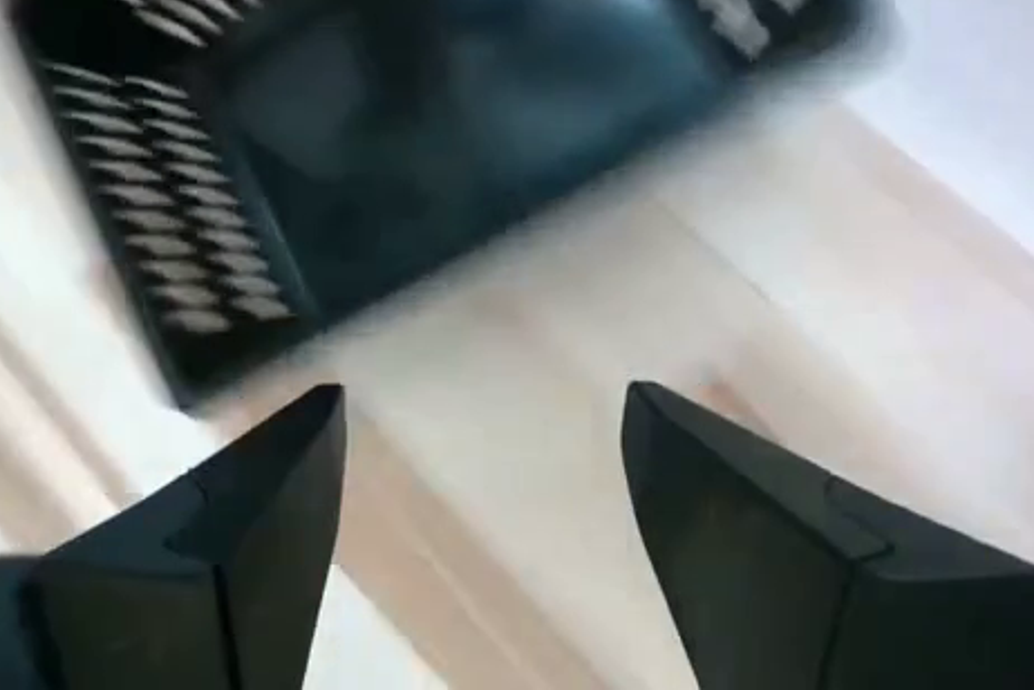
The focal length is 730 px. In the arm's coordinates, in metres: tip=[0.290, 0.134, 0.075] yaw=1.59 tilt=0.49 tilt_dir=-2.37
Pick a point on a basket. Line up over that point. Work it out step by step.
Basket: at (435, 88)
Going straight down, the gripper lands at: (581, 358)
Gap right in the image ≈ -0.039 m
Gap up in the image ≈ 0.073 m
Image right, in the arm's axes = (cos(yaw), sin(yaw)) = (cos(1.59), sin(1.59)) = (-0.019, 1.000)
Image up, in the arm's axes = (-sin(yaw), cos(yaw)) = (-1.000, -0.019)
Move = gap right × image right + gap up × image up = -0.039 × (-0.019, 1.000) + 0.073 × (-1.000, -0.019) = (-0.072, -0.040) m
Target = tip + move = (0.290, 0.134) + (-0.072, -0.040) = (0.218, 0.094) m
Length of the move = √((-0.072)² + (-0.040)²) = 0.082 m
Lined up before the move (within 0.02 m)? 0.082 ≥ 0.02, so no
